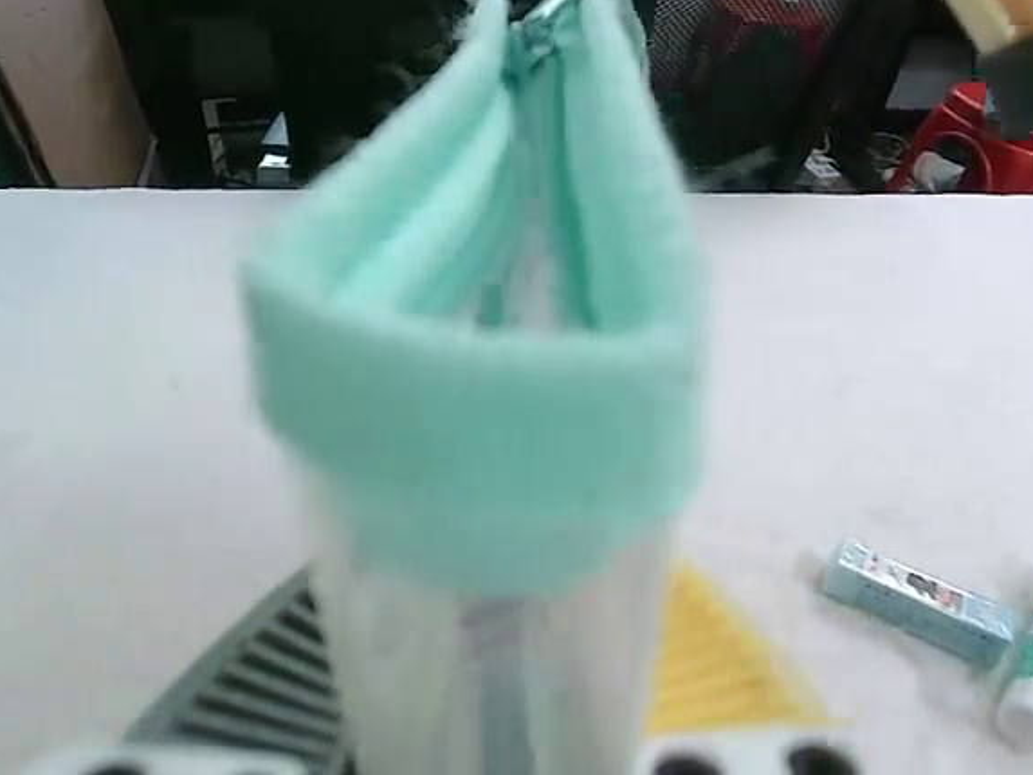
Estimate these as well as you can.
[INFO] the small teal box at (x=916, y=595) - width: 21mm
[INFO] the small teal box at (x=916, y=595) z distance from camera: 269mm
